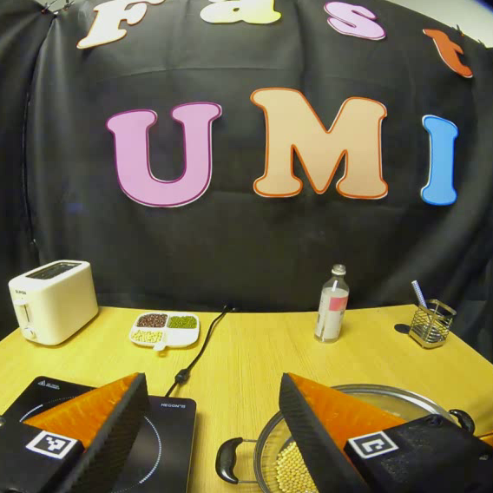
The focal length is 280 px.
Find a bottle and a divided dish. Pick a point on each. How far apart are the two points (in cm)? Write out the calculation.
Bottle: pixel (332, 304), depth ≈ 52.7 cm
Divided dish: pixel (165, 330), depth ≈ 58.3 cm
Gap across the image ≈ 35.7 cm
Depth gap = 58.3 − 52.7 = 5.6 cm
Total distance = √(gap across the image² + depth gap²) = √(35.7² + 5.6²) = 36.1 cm
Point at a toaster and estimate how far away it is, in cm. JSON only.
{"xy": [52, 301], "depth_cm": 51.0}
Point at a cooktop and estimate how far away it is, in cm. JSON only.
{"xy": [154, 460], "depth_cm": 22.5}
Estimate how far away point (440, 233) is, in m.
0.60
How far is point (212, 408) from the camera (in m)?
0.37
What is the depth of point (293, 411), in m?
0.11
